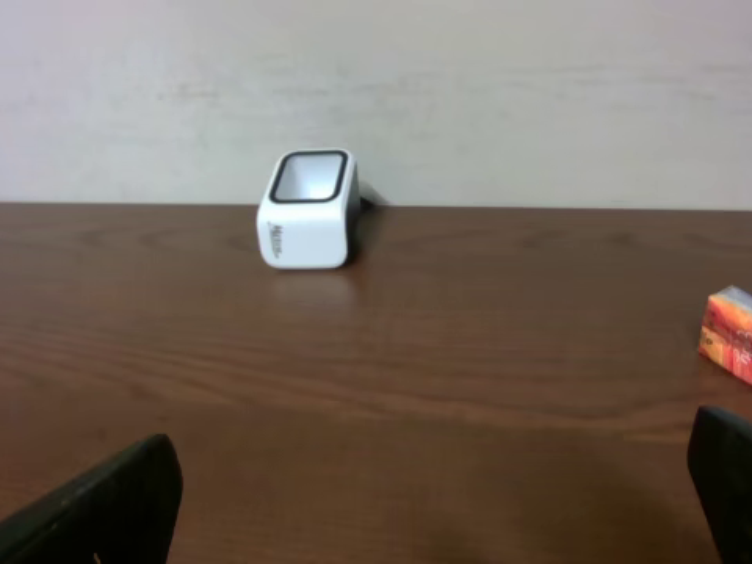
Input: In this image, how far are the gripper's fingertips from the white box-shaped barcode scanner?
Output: About 394 mm
